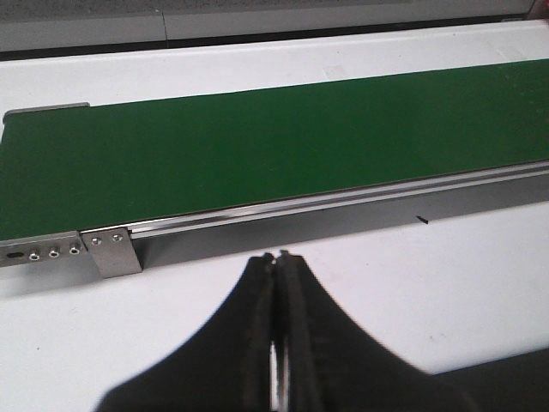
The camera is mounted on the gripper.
From where the picture was taken, the spot at pixel (118, 166) is about 37.0 centimetres away.
The spot at pixel (145, 257) lies at roughly 39.1 centimetres from the camera.
The spot at pixel (445, 146) lies at roughly 40.1 centimetres from the camera.
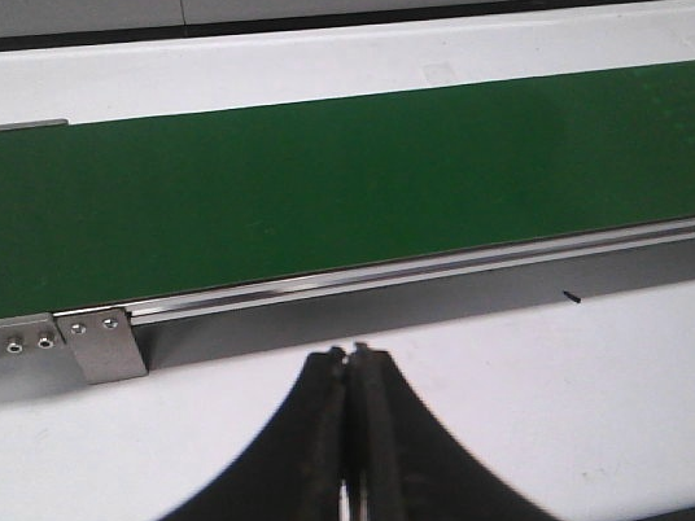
From where the picture was taken, the spot at pixel (88, 467) is about 34.7 centimetres away.
The spot at pixel (577, 248) lies at roughly 38.2 centimetres from the camera.
The spot at pixel (488, 428) lies at roughly 37.3 centimetres from the camera.
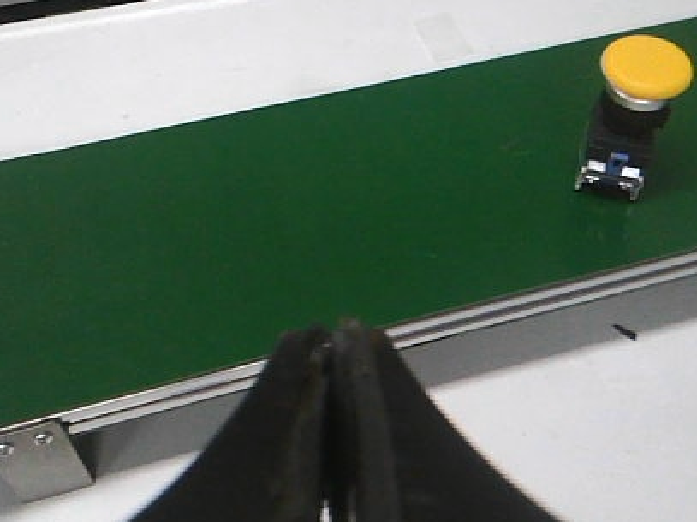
From where the picture was taken, the spot at pixel (391, 115) is about 44.7 centimetres away.
The spot at pixel (41, 230) lies at roughly 40.4 centimetres from the camera.
The spot at pixel (256, 466) lies at roughly 8.2 centimetres from the camera.
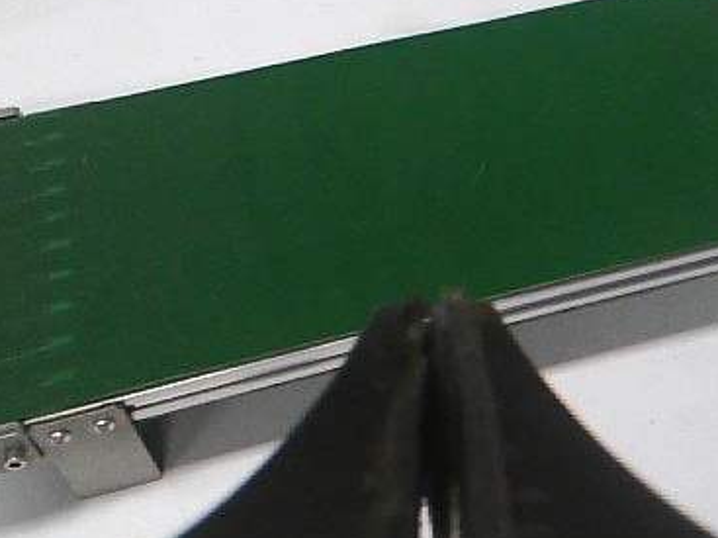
From where the picture was taken, the spot at pixel (261, 122) is about 42.9 centimetres away.
The spot at pixel (337, 2) lies at roughly 56.5 centimetres from the camera.
The spot at pixel (605, 245) lies at roughly 38.3 centimetres from the camera.
